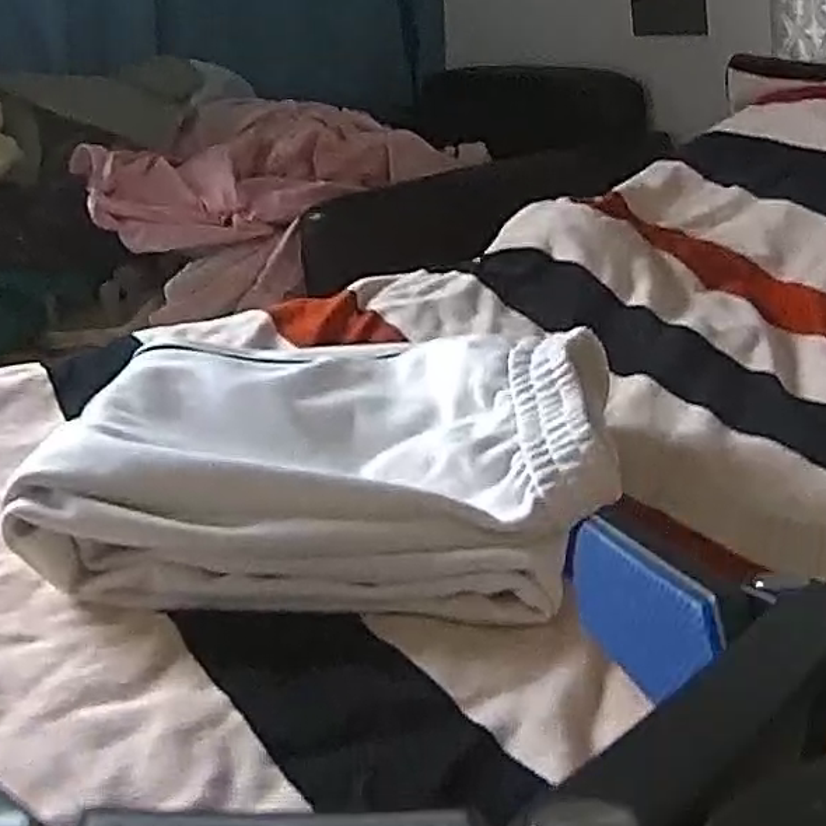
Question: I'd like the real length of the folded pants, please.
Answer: That's around 322 mm.

